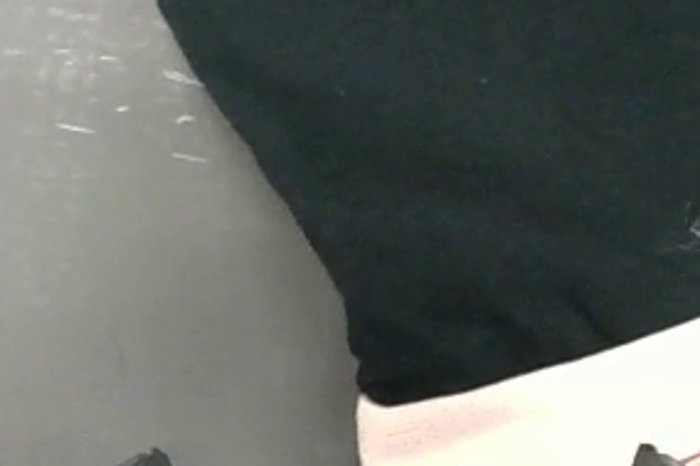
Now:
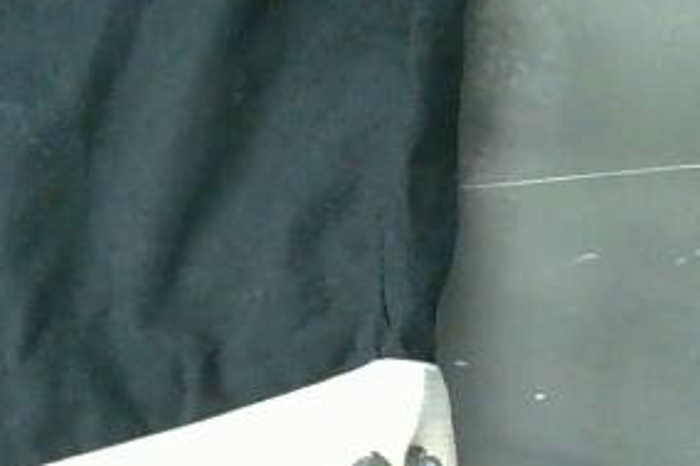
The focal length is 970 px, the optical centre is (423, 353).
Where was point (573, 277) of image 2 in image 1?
out of view
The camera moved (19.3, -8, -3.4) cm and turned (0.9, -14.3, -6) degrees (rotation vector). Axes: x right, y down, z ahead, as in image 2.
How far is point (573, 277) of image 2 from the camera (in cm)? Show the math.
Match in image 1: out of view, so can't triangulate
Depth by eye: about 18.4 cm
